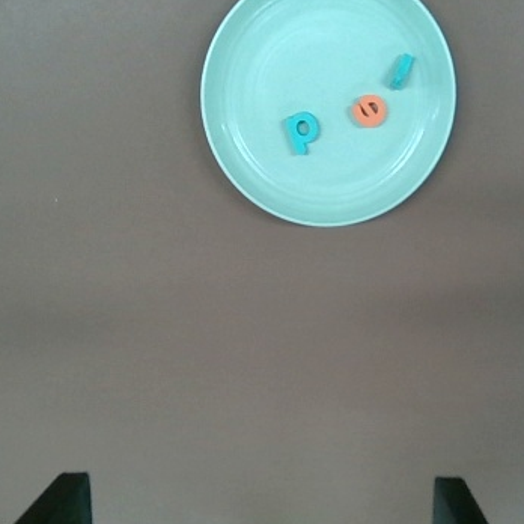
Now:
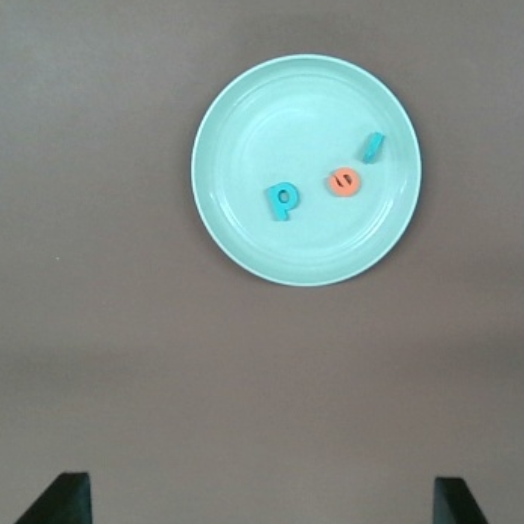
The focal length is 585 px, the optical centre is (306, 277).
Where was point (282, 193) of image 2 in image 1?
[301, 124]
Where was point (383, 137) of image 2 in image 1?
[413, 60]
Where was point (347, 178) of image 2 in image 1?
[372, 106]
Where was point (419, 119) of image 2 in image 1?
[454, 38]
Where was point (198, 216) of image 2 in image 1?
[208, 149]
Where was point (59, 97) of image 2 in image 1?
[48, 16]
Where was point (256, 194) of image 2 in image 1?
[272, 126]
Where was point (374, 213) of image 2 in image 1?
[401, 145]
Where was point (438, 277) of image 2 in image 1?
[470, 215]
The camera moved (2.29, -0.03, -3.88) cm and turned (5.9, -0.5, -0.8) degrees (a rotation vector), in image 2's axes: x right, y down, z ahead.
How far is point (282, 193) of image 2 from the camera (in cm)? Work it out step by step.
Match in image 1: (301, 124)
Lens distortion: small
Without the rotation = (301, 124) rotated by (-5.9, 0.5, 0.8) degrees = (308, 187)
Parallax in x = 308 - 282 = 26 px
Pixels from centre = 308 - 306 = 2 px
Depth = (focal length × move right - pixels from centre × move ahead) / parallax = (585 × 2.29 - 2 × (-3.88)) / 26 = (1339.65 - (-7.76)) / 26 = 1347.41 / 26 = 51.8 cm
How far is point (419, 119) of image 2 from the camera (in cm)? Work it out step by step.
Match in image 1: (454, 38)
Lens distortion: small
Without the rotation = (454, 38) rotated by (-5.9, 0.5, 0.8) degrees = (457, 107)
Parallax in x = 457 - 419 = 38 px
Pixels from centre = 457 - 306 = 151 px
Depth = (focal length × move right - pixels from centre × move ahead) / parallax = (585 × 2.29 - 151 × (-3.88)) / 38 = (1339.65 - (-585.88)) / 38 = 1925.53 / 38 = 50.7 cm
